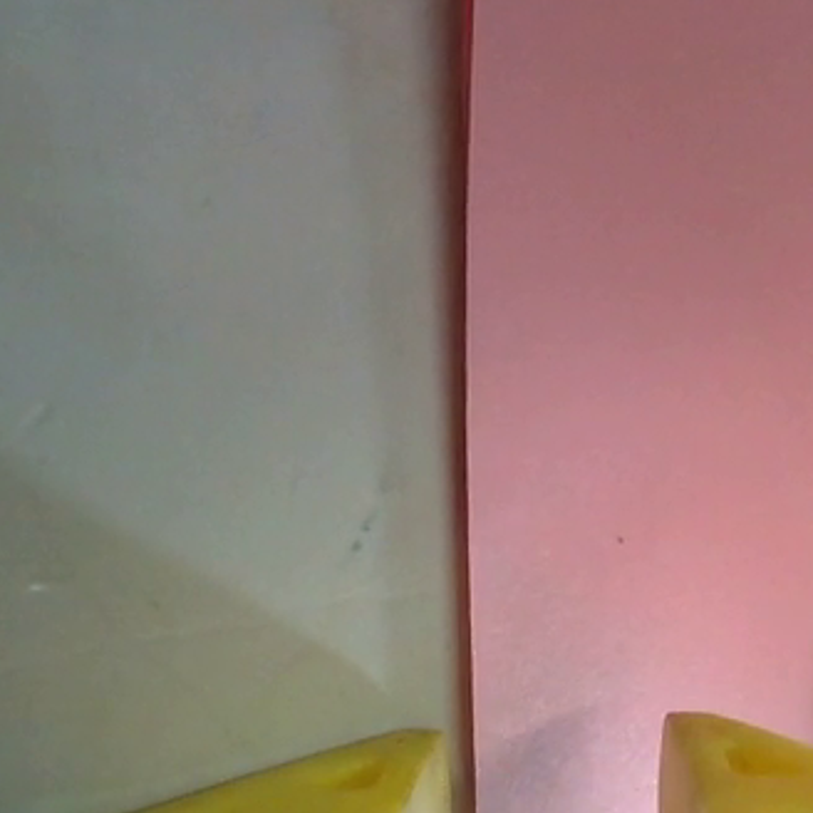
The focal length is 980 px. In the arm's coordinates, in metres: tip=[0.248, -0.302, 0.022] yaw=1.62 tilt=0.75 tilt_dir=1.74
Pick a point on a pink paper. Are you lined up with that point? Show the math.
Pink paper: at (774, 35)
Where the gripper would land if it went straight down: (503, 729)
Offset right in the image ≈ 0.036 m
Offset up in the image ≈ 0.064 m
Image right, in the arm's axes = (cos(yaw), sin(yaw)) = (cos(1.62), sin(1.62)) = (-0.049, 0.999)
Image up, in the arm's axes = (-sin(yaw), cos(yaw)) = (-0.999, -0.049)
Move = offset right * image right + offset up * image up = 0.036 * (-0.049, 0.999) + 0.064 * (-0.999, -0.049) = (-0.066, 0.033) m
Target = tip + move = (0.248, -0.302) + (-0.066, 0.033) = (0.182, -0.269) m
Distance to move = sqrt((-0.066)^2 + 0.033^2) = 0.074 m
Lined up (within 0.02 m)? 0.074 >= 0.02, so no
